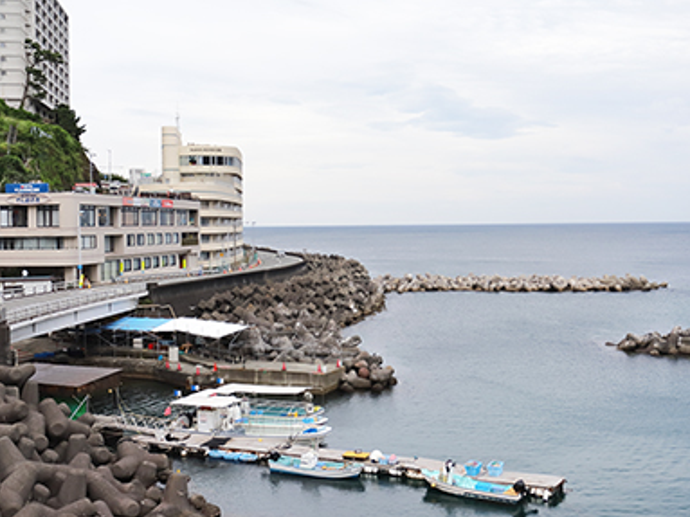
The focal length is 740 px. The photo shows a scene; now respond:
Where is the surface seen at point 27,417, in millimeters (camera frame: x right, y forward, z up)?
(-11307, 27388, -5643)

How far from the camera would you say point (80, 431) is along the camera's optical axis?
94.2 feet

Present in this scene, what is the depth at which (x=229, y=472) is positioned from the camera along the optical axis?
3343 cm

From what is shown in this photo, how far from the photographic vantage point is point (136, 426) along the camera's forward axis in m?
37.7

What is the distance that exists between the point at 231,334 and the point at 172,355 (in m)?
4.09

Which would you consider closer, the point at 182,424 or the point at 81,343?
the point at 182,424

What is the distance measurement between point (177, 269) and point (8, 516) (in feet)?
180

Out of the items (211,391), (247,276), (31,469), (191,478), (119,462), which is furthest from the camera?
(247,276)

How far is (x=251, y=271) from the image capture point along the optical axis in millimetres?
77505

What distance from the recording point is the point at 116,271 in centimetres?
6470

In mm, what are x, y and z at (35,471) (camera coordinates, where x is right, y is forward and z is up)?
(-9208, 22890, -6314)

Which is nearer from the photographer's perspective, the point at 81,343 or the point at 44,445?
the point at 44,445

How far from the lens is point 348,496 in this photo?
102 ft

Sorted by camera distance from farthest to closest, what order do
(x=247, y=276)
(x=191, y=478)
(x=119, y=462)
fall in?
(x=247, y=276) > (x=191, y=478) > (x=119, y=462)

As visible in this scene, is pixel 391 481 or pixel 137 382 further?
pixel 137 382

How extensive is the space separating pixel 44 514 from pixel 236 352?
96.8 ft

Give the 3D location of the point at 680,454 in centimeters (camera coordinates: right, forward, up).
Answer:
(1630, 3563, -954)

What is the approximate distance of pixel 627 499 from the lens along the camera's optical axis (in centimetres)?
3011

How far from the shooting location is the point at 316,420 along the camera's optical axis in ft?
124

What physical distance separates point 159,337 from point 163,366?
520cm

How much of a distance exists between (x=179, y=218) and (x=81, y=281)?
20.5 m

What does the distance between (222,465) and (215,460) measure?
70cm

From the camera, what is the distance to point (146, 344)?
53262 mm
